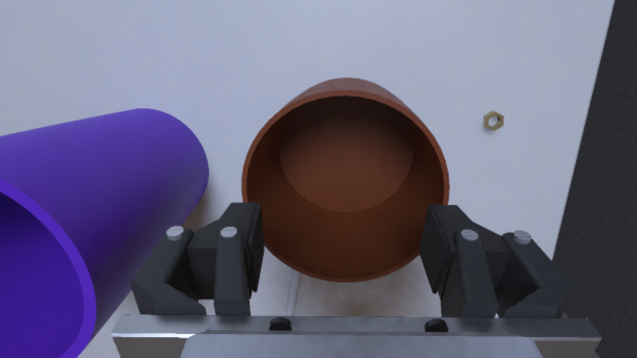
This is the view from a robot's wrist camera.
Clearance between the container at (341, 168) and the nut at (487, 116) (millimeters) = 38 millimetres
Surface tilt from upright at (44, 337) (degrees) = 2°
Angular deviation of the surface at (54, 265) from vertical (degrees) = 3°
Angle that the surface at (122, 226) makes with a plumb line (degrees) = 3°
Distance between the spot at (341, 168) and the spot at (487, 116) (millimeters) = 88 millimetres
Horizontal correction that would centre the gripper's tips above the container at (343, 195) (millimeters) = 2 millimetres
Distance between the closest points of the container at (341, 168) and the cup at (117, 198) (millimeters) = 39 millimetres
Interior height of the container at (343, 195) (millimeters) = 69 millimetres
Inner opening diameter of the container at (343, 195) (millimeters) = 84 millimetres
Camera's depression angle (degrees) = 69°
